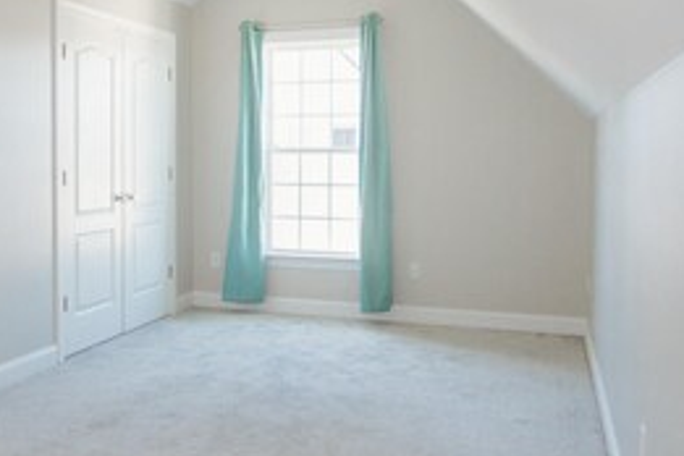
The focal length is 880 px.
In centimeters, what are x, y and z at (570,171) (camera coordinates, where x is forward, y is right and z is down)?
(628, 145, -38)

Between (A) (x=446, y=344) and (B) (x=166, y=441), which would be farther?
(A) (x=446, y=344)

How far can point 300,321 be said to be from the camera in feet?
21.3

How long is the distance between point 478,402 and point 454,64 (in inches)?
108

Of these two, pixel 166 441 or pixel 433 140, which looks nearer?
pixel 166 441

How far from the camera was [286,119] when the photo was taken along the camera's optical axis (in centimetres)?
684

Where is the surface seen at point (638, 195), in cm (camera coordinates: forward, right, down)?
(315, 93, -11)

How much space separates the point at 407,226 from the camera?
6554mm

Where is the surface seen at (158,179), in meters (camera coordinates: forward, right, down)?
(6.19, -1.31, -0.35)

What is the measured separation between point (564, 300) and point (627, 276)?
9.77 ft

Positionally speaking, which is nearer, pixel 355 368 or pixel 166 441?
pixel 166 441

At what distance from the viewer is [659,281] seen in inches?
101

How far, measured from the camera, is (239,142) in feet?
21.7

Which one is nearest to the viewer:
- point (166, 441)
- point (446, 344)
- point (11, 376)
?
point (166, 441)

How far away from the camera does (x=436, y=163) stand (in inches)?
255

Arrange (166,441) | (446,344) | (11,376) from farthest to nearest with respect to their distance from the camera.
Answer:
(446,344), (11,376), (166,441)

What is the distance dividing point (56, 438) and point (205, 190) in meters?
3.48

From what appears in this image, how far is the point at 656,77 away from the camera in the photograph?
2680mm

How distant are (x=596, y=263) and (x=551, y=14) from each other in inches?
105

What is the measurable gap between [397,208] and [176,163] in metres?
1.63

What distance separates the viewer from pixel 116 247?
5601 mm

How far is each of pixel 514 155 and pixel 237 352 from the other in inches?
93.5

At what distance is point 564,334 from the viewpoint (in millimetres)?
6292
